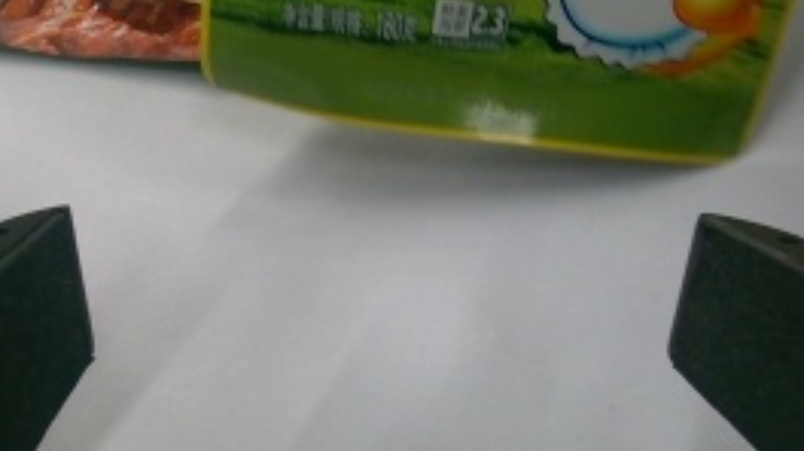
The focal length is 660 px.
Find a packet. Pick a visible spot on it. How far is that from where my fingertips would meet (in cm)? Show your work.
Where the fingertips would meet: pixel (394, 268), depth ≈ 11.2 cm
Packet: pixel (546, 19), depth ≈ 17.0 cm
Ahead = object depth - fingertip depth = 17.0 - 11.2 = 5.8 cm
Right of the fingertips ≈ 4.5 cm
Down from the fingertips ≈ -6.3 cm
Total distance = sqrt(ahead^2 + right^2 + down^2) = sqrt(5.8^2 + 4.5^2 + (-6.3)^2) = 9.7 cm
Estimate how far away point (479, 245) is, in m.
0.177
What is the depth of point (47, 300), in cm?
8.5
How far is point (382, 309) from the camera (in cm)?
16.8
